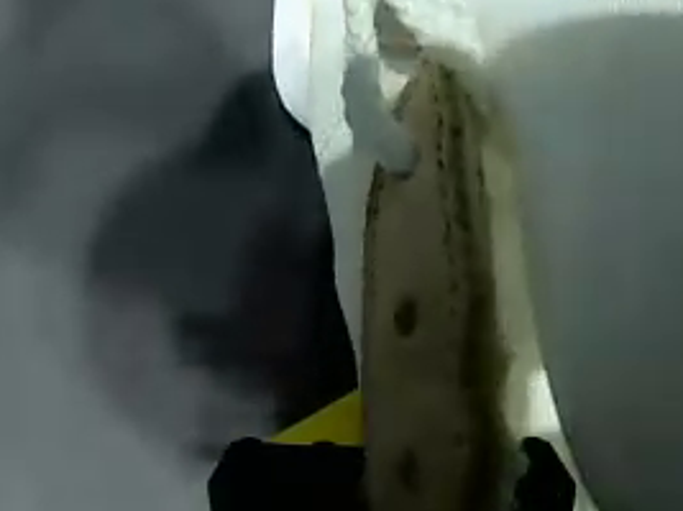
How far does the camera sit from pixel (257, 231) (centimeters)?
roughly 16.1 centimetres
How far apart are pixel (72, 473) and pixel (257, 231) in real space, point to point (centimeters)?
roughly 11.3 centimetres
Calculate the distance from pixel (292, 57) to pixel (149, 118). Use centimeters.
roughly 5.0 centimetres
